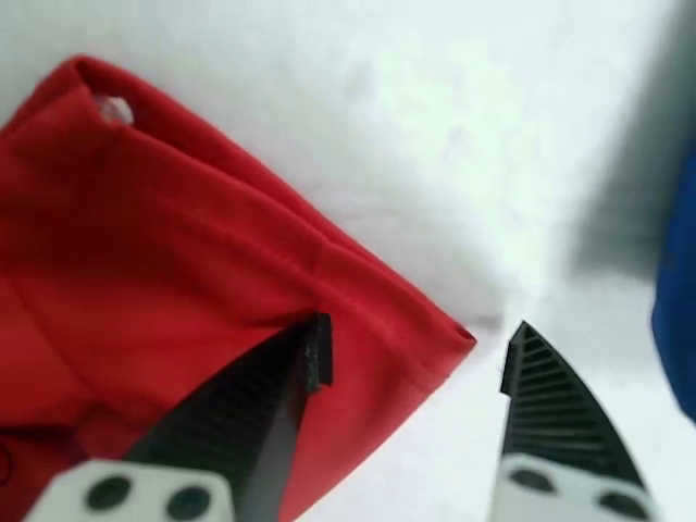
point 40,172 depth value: 0.094m
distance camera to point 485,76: 0.090m
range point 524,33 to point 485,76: 0.009m
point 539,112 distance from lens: 0.093m
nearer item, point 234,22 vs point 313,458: Point 234,22
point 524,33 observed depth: 0.086m
